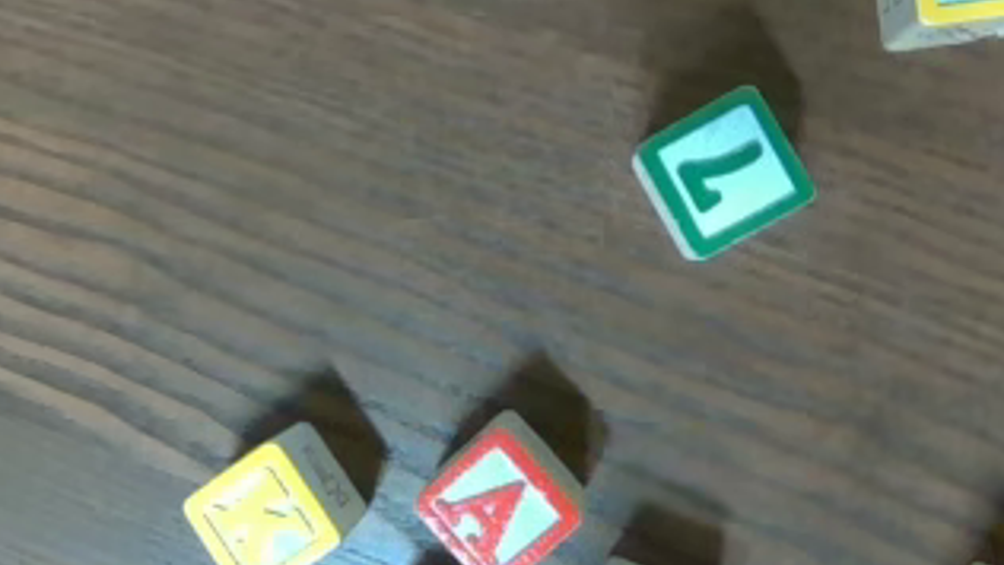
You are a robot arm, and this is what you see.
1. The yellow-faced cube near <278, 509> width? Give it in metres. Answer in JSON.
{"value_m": 0.038}
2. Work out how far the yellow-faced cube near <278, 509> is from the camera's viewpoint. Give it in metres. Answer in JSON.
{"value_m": 0.249}
